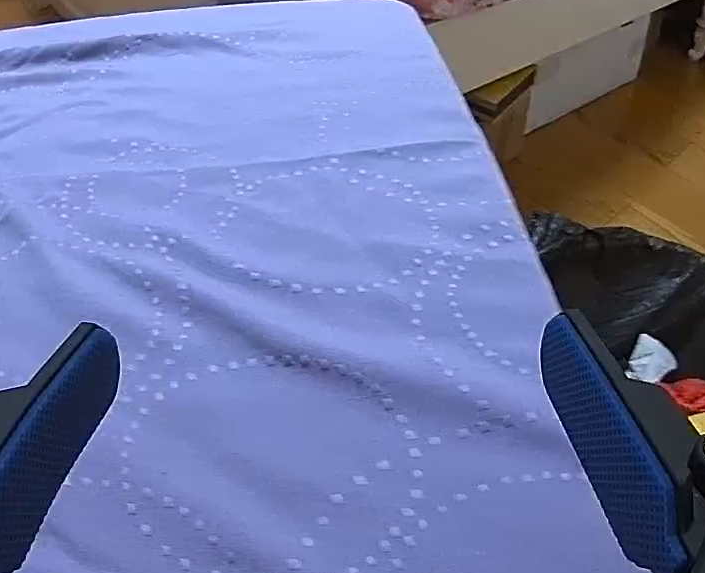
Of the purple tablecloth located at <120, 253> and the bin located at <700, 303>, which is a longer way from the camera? bin
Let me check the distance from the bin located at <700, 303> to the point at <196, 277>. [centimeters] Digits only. 40.4
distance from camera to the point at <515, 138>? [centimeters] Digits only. 128.2
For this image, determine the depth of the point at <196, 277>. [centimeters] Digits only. 26.3
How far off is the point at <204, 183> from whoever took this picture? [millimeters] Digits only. 311
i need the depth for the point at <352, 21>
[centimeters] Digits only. 45.5
